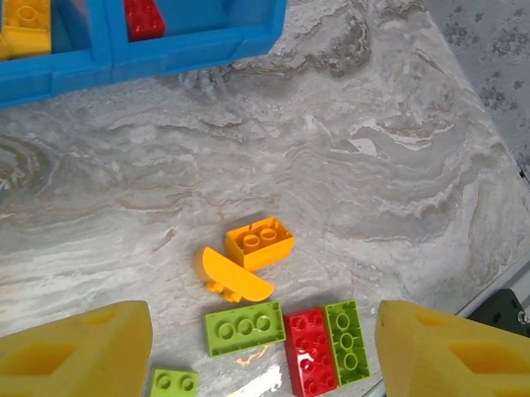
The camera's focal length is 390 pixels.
**Pushing the lime green lego at (172, 392) leftward: does that bring it nearer the image centre?**
no

**To push the lime green lego at (172, 392) off the farther of the photo's left and right edges, which side of it do I poke, left or right?**
left

